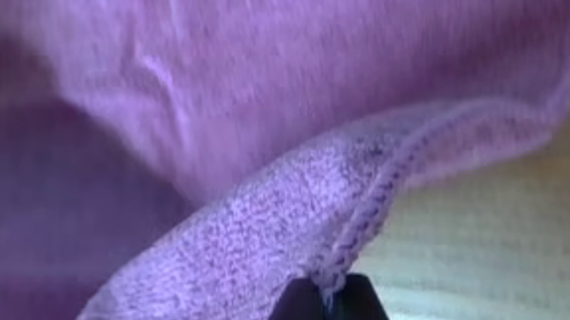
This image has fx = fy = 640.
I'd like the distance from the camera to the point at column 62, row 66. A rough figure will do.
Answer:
28 cm.
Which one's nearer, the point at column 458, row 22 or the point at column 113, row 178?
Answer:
The point at column 458, row 22.
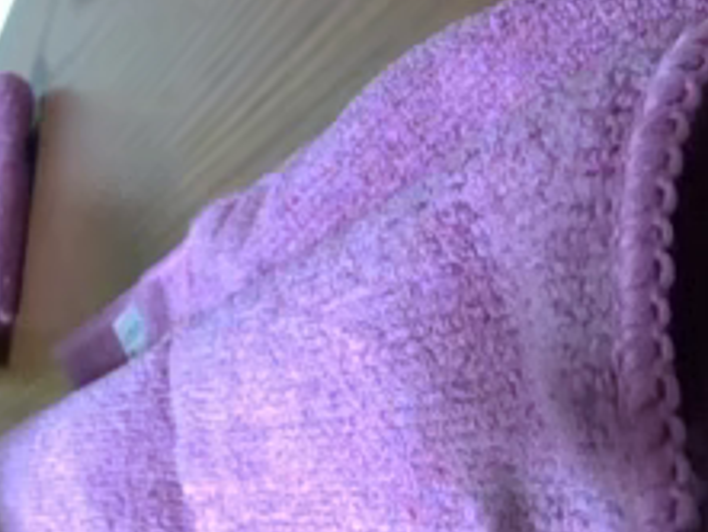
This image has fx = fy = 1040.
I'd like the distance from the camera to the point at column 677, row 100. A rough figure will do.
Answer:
8 cm.
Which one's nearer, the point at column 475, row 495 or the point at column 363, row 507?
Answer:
The point at column 475, row 495.
